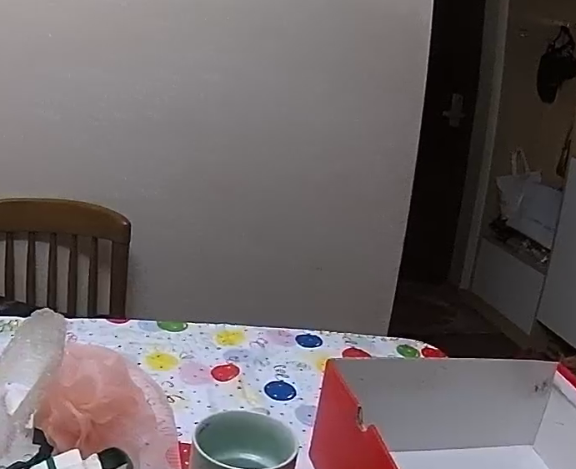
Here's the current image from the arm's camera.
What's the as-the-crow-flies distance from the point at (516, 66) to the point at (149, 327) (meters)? 2.819 m.
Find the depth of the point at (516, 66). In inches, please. 119.5 in.
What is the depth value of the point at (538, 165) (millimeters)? 3035 mm.
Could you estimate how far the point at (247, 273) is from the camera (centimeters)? 152.0 cm.
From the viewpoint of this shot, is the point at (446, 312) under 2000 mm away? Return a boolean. False
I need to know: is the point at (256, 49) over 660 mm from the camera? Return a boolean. True
